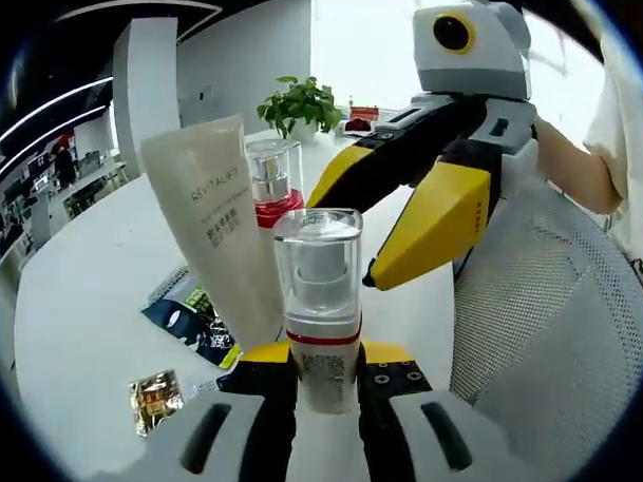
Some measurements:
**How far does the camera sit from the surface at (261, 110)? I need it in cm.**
87.2 cm.

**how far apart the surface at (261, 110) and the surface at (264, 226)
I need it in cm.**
97.7 cm.

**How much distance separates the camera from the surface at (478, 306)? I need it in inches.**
7.8 in.

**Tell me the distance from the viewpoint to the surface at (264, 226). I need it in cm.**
13.3 cm.

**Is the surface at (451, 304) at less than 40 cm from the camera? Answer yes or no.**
Yes.

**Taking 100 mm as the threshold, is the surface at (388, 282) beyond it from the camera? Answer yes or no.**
No.

